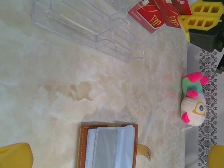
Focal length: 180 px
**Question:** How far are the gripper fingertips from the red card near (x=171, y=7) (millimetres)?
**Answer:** 223

